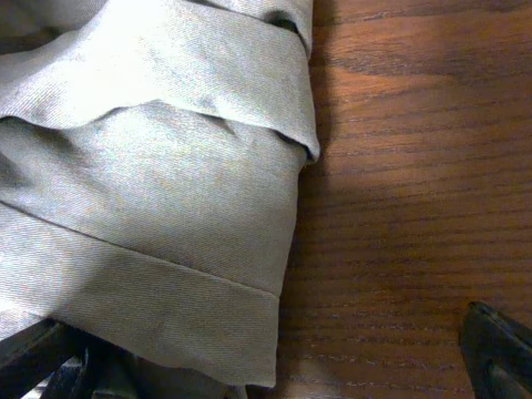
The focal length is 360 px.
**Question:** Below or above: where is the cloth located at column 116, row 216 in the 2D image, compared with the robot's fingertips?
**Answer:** above

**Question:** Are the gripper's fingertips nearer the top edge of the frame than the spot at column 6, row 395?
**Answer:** yes

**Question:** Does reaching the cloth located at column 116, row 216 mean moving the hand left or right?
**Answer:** left

